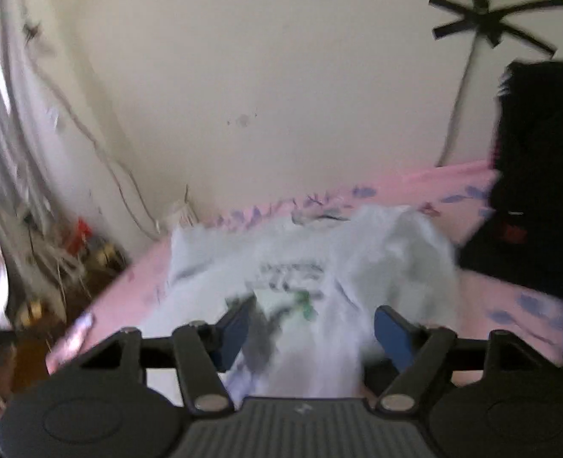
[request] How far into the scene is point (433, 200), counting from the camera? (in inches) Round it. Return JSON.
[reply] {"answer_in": 18}
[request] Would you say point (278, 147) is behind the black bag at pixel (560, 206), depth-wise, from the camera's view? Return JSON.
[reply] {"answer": true}
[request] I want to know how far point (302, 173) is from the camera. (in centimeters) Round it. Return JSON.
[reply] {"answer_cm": 62}
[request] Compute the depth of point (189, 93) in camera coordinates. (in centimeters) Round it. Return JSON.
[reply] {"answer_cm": 64}
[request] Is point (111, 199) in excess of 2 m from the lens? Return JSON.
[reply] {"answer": false}
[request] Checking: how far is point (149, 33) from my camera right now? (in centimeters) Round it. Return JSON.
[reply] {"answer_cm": 60}
